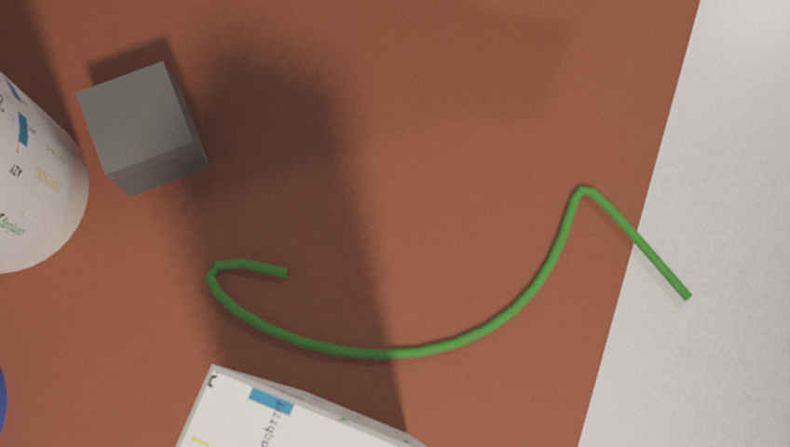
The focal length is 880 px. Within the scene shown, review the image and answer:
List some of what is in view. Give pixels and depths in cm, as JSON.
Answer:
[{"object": "cube", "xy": [143, 129], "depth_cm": 29.5}]

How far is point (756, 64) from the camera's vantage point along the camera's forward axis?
339 millimetres

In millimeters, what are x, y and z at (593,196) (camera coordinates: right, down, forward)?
(73, -10, 323)

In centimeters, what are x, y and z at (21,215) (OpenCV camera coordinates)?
(-11.8, -0.2, 27.7)

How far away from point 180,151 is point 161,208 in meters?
0.032

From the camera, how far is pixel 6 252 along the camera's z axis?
0.956 feet

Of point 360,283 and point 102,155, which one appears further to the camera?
point 360,283

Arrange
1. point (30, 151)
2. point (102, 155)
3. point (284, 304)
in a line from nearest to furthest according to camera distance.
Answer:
point (30, 151)
point (102, 155)
point (284, 304)

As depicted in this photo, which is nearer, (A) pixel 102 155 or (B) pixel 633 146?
(A) pixel 102 155

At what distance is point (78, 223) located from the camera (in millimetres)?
319

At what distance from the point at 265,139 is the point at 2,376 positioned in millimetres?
124

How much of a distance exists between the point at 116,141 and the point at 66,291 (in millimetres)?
61

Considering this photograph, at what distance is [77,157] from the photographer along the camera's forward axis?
1.035 feet

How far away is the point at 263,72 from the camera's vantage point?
334mm

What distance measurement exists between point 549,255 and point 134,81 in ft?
0.518

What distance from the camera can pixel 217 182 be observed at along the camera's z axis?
1.064 feet

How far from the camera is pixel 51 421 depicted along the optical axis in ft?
1.000

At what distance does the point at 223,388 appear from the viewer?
0.130 meters
